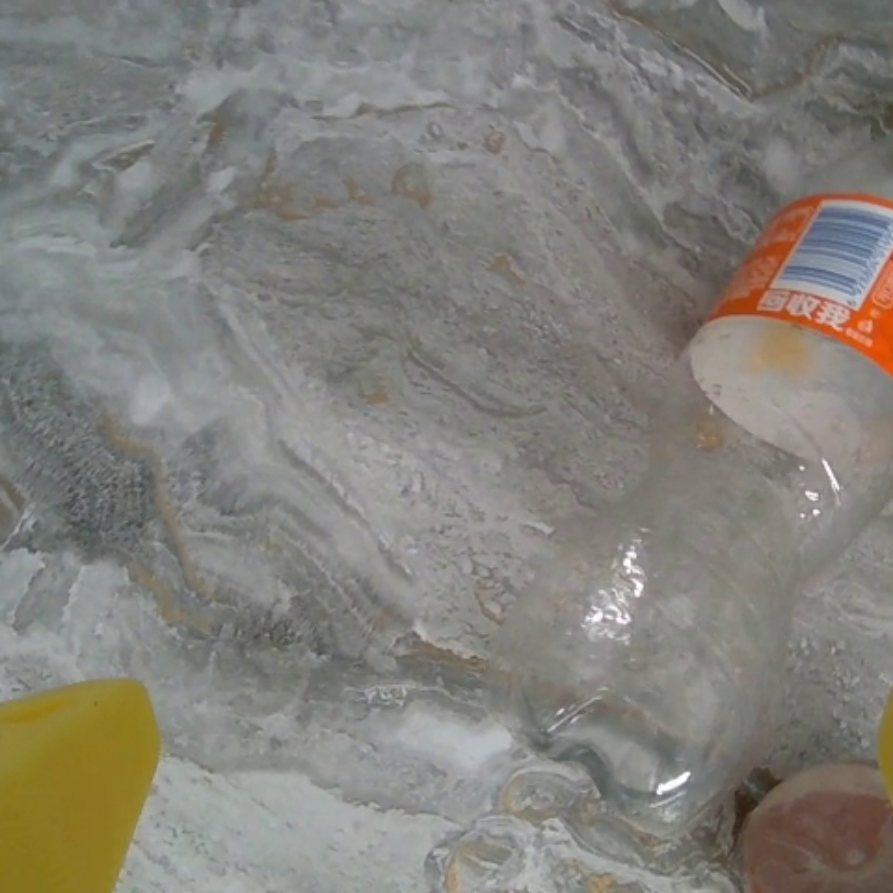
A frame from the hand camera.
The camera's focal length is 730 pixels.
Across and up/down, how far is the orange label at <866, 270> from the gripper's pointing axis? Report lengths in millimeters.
It's 93 millimeters right and 31 millimeters up.
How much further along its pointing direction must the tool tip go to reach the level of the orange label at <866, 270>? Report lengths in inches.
It's 5 inches.
